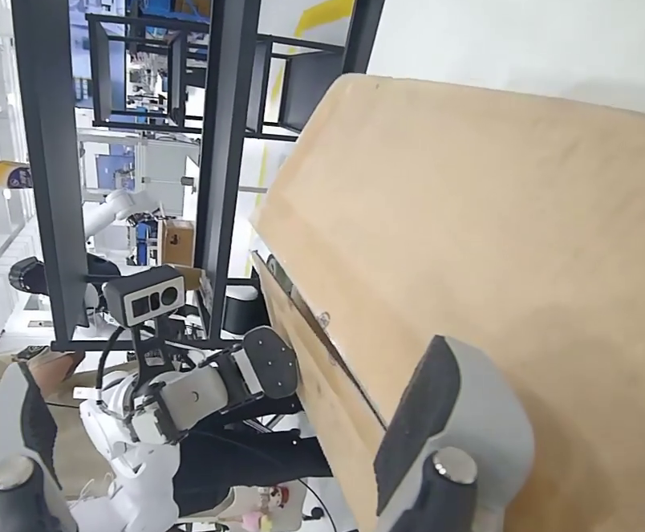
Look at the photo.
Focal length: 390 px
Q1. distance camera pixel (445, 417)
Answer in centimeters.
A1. Approx. 8 centimeters

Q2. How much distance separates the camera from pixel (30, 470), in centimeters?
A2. Approx. 6 centimeters

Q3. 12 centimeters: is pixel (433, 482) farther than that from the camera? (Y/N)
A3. N

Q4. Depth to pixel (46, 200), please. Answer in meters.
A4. Approx. 0.59 meters

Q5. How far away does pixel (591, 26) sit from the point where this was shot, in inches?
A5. Approx. 12 inches

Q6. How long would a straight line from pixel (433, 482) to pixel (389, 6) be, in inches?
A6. Approx. 24 inches

